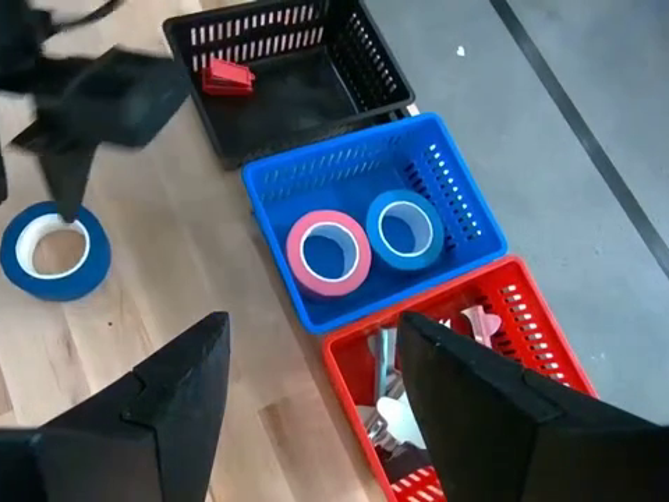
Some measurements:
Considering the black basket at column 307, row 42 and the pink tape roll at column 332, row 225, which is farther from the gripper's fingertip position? the black basket
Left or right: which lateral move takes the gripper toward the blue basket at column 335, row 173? right
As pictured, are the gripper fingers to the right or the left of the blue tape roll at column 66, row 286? right
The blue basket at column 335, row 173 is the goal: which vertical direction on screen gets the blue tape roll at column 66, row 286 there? up
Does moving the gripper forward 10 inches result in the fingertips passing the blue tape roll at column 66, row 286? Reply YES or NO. YES
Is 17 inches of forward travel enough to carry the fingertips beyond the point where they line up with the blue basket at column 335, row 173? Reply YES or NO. YES
